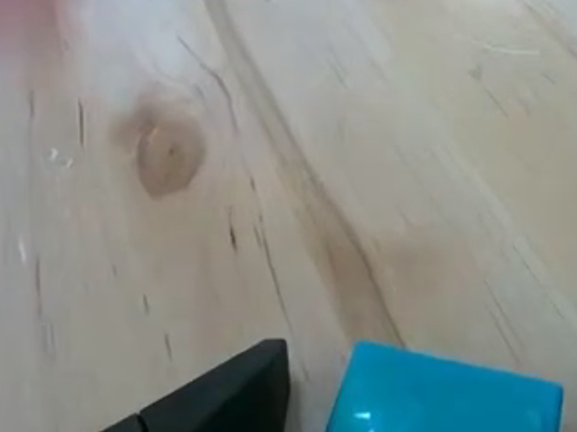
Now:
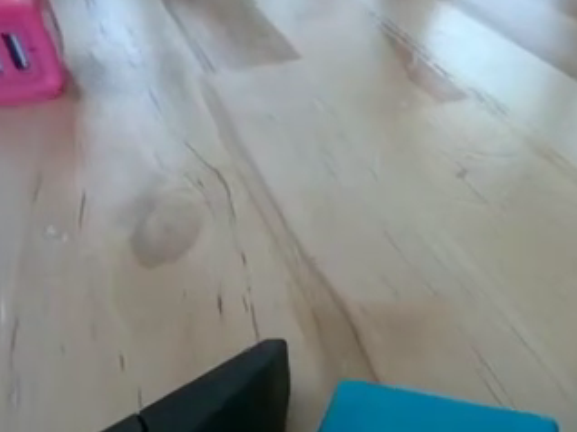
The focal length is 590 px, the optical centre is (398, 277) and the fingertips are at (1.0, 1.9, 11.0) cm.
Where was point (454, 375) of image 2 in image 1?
[466, 313]
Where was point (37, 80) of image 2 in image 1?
out of view
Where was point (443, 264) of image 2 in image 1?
[457, 188]
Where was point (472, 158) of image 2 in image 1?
[488, 53]
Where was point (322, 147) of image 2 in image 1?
[325, 41]
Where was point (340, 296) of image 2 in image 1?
[352, 227]
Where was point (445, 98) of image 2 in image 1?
out of view
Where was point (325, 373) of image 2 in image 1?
[341, 314]
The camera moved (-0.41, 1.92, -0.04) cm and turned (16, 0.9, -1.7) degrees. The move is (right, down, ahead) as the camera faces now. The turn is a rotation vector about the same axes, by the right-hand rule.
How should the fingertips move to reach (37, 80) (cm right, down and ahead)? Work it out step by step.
Match in image 1: out of view, so can't triangulate
Estimated depth: about 19.3 cm
Right of the camera: about -12.0 cm
Down from the camera: about -6.5 cm
From the fingertips = (right, down, depth) - fingertips = (-12.0, -6.5, 19.3) - (1.0, 1.9, 11.0) = (-13.0, -8.4, 8.3) cm
Between the fingers? no
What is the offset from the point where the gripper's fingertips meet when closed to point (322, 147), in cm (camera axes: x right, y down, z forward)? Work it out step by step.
Match in image 1: (325, 41)
Lens distortion: small
Corrected for the turn = (325, 41) rotated by (-16, -0.9, 1.7) degrees = (325, 215)
Disparity in y = 215 - 147 = 68 px
Pixels from centre = 215 - 277 = -62 px
Depth = (focal length * move down - pixels from centre * move ahead) / disparity = (590 * 1.92 - (-62) * (-0.04)) / 68 = (1132.8 - 2.48) / 68 = 1130.32 / 68 = 16.6 cm
Right of the camera = (x - centre x) * depth / focal length = (322 - 398) * 16.6 / 590 = -2.1 cm
Down from the camera = (y - centre y) * depth / focal length = (147 - 277) * 16.6 / 590 = -3.7 cm
From the fingertips = (right, down, depth) - fingertips = (-2.1, -3.7, 16.6) - (1.0, 1.9, 11.0) = (-3.1, -5.6, 5.6) cm
Between the fingers? no
